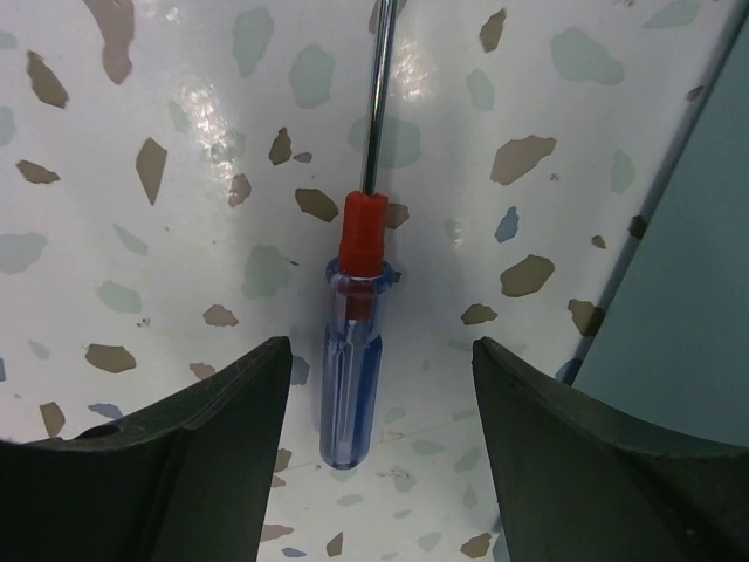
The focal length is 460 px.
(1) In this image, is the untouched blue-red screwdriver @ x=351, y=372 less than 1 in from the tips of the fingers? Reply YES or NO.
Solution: YES
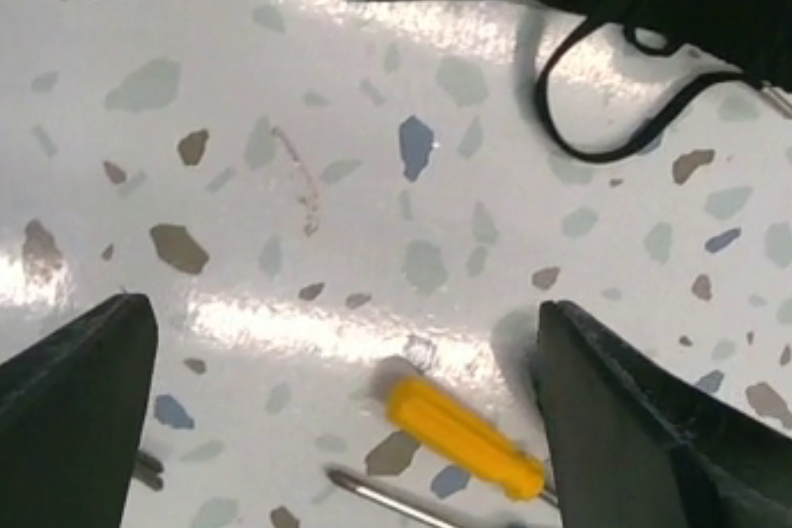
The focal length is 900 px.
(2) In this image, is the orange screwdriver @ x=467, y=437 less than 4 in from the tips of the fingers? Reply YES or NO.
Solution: NO
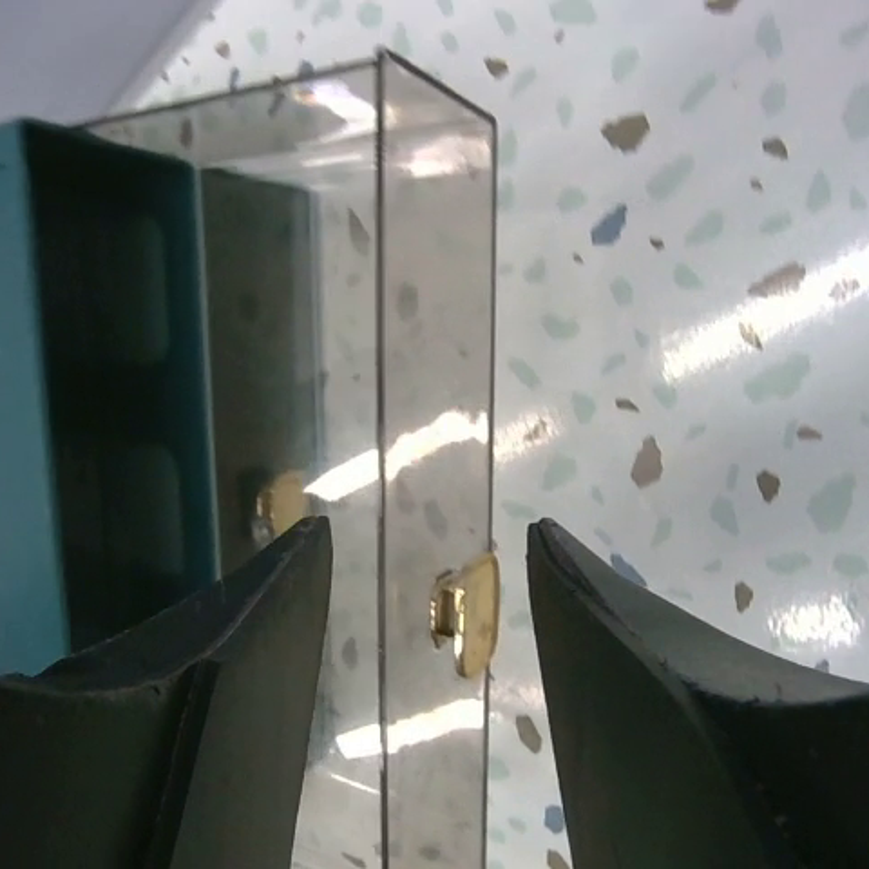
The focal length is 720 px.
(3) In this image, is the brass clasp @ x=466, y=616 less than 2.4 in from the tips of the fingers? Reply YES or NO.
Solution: NO
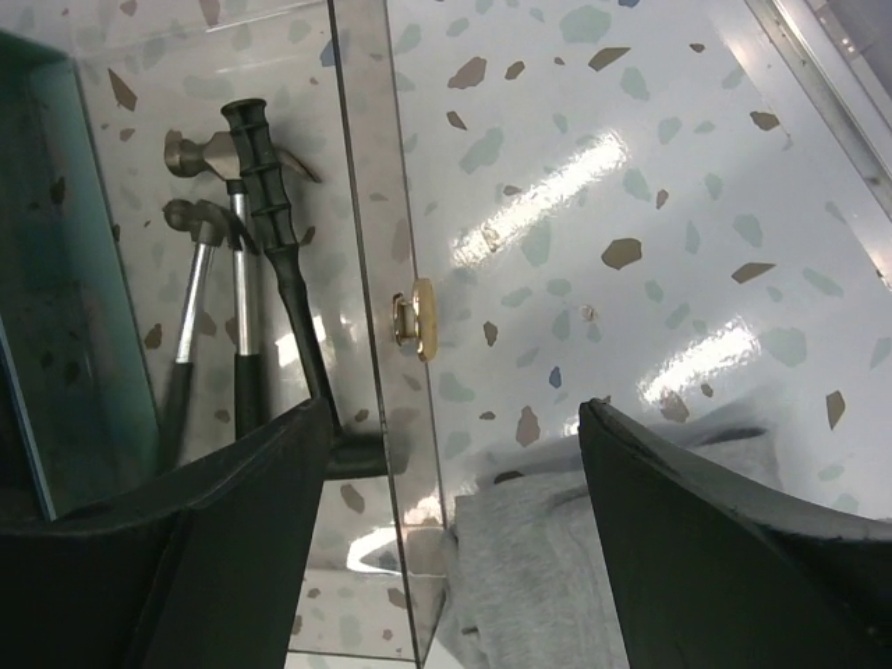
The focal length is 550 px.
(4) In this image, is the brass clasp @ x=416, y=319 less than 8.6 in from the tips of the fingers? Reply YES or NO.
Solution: YES
